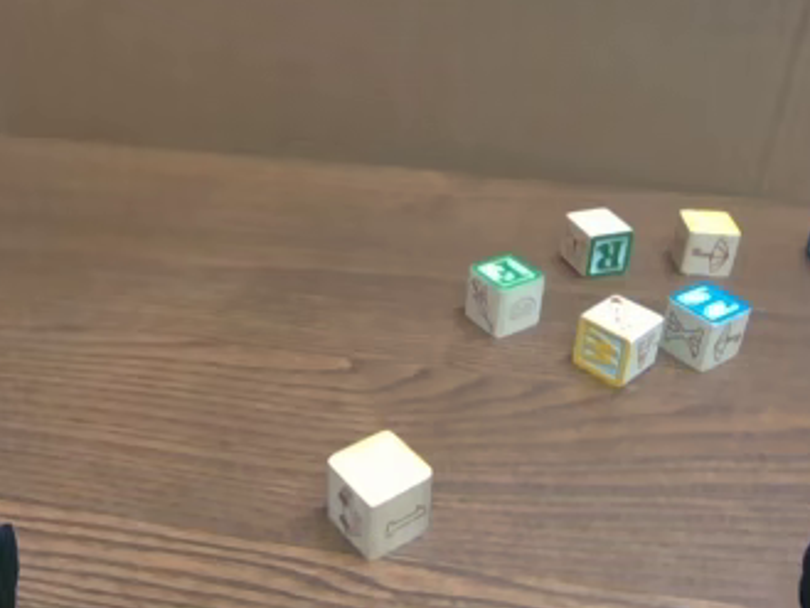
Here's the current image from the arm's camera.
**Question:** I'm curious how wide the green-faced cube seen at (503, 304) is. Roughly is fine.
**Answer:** Probably around 4 cm.

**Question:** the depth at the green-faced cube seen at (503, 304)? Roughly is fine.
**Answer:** Roughly 42 cm.

